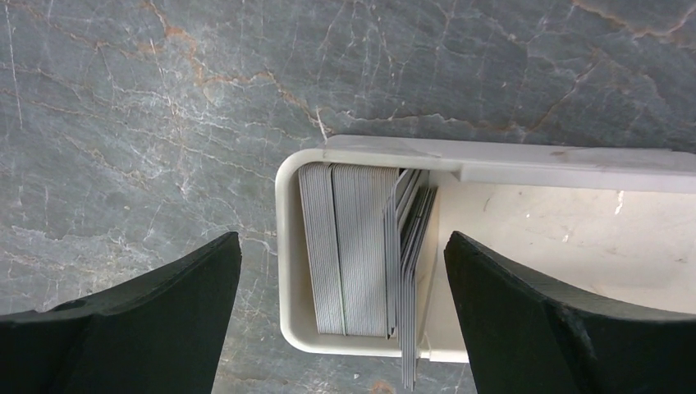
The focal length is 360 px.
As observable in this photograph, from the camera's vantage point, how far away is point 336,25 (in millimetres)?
172

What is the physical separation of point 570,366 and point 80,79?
9.32 inches

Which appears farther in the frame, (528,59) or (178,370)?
(528,59)

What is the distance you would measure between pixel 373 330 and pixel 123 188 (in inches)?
6.45

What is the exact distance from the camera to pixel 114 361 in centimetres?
6.8

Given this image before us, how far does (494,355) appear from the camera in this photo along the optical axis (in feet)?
0.33

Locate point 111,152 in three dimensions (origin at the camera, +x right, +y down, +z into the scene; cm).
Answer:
(-13.3, -2.6, 19.9)

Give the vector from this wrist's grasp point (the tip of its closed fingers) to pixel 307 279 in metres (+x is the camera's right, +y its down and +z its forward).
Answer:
(-0.016, 0.020, 0.011)

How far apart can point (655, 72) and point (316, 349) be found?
21.5 cm

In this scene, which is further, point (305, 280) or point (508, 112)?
point (508, 112)

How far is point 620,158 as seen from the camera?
0.16 m

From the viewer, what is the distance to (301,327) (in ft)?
0.54

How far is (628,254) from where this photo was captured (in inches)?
8.08

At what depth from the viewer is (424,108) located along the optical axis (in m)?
0.18

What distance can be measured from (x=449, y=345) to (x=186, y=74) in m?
0.19

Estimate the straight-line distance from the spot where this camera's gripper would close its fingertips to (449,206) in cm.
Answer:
7.9

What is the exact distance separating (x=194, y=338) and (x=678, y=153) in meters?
0.24

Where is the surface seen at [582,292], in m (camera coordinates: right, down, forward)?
(0.058, 0.023, 0.086)

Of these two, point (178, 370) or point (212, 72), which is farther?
point (212, 72)

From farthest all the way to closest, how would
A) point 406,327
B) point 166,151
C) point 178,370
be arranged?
point 166,151 → point 406,327 → point 178,370

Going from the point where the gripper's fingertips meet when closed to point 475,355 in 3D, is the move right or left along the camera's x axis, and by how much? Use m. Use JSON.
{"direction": "right", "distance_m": 0.044}

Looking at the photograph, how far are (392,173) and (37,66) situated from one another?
193mm

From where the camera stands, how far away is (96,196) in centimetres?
20.9

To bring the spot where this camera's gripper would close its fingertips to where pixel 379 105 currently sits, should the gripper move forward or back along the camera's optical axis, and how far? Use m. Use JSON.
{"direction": "forward", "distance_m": 0.035}

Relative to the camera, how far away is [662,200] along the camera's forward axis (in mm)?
193

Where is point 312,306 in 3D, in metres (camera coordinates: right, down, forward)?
(-0.016, 0.051, 0.167)

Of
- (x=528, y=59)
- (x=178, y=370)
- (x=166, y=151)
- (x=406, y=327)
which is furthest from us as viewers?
(x=166, y=151)
